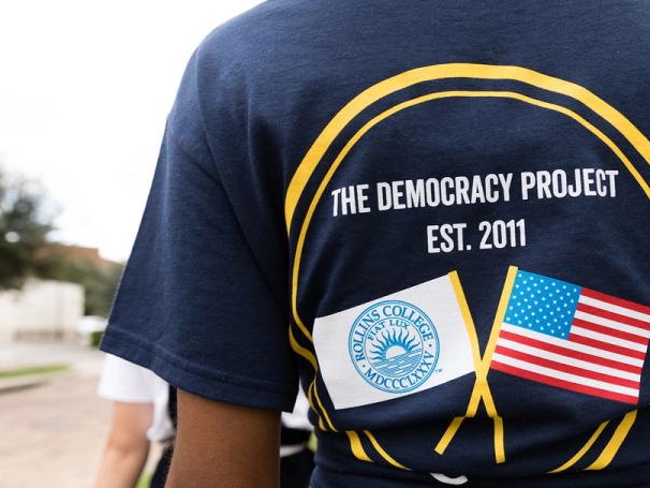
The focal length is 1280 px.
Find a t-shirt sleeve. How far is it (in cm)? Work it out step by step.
Pixel: (207, 257)
Endpoints: (201, 48), (213, 399)
Size in pixels = √((213 - 201)² + (399 - 48)²) = 351 px
Real size ≈ 25.0 cm
Distance = focal length · real size / size in pixels = 1280 · 25.0 / 351 = 91.2 cm
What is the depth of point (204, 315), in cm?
91.3
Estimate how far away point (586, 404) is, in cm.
88.8
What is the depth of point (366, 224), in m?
0.88
